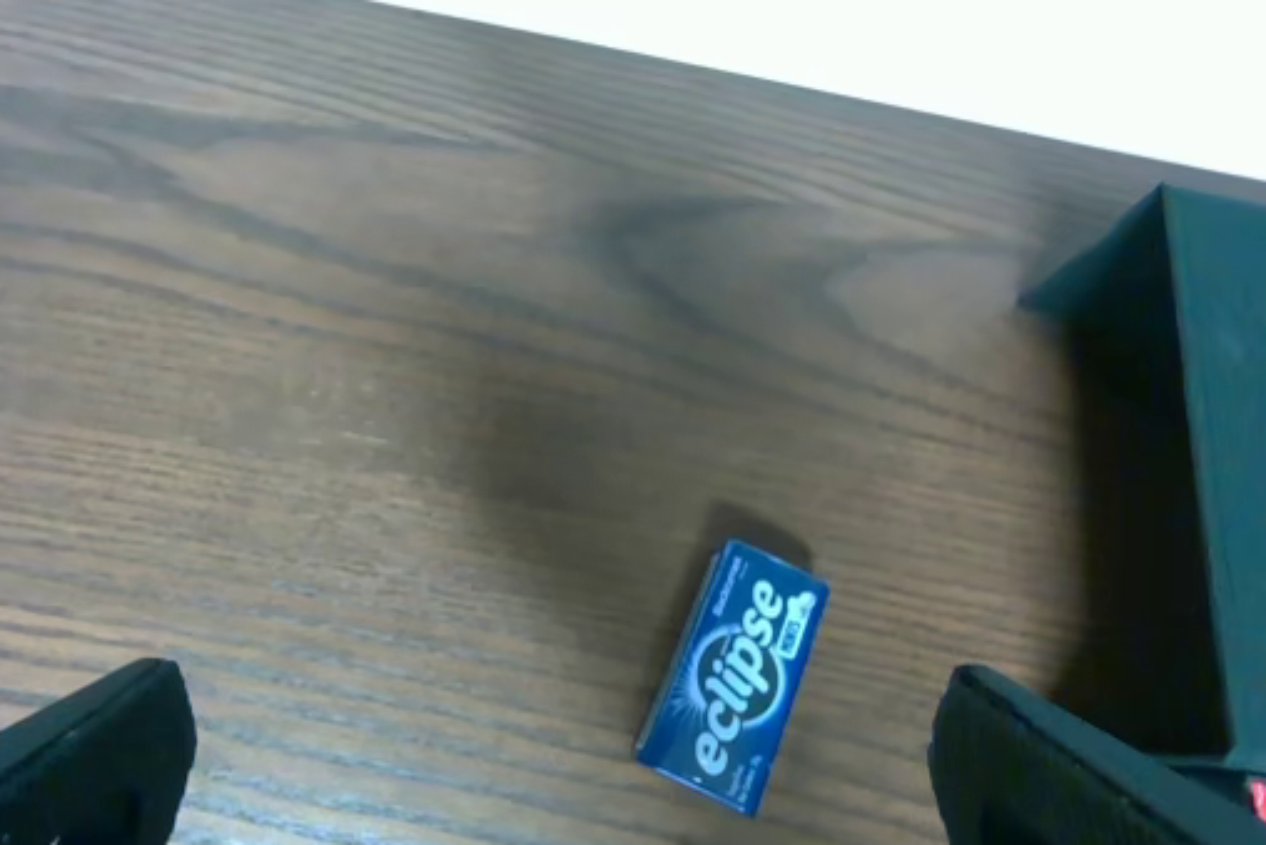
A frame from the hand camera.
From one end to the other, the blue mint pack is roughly 8 cm.
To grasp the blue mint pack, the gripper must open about 4 cm.
